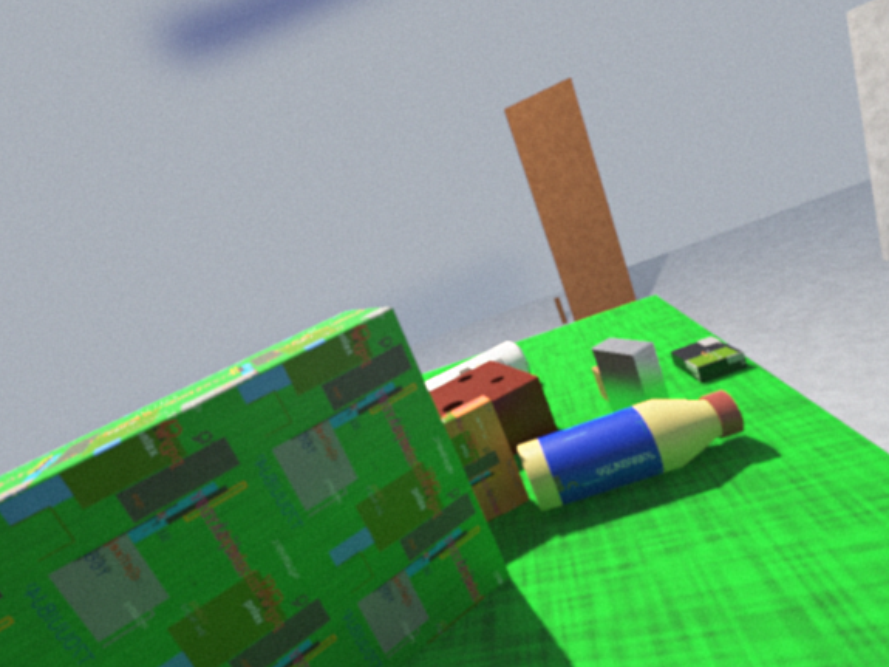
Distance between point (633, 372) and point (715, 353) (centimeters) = 10.3
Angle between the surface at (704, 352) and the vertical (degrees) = 90
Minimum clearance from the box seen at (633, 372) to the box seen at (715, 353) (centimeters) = 4.9
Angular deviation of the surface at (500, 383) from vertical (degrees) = 88
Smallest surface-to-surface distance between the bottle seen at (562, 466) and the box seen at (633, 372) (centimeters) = 2.7
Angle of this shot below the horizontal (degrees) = 13
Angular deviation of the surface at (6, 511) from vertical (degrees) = 0
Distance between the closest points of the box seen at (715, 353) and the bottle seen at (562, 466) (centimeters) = 8.1
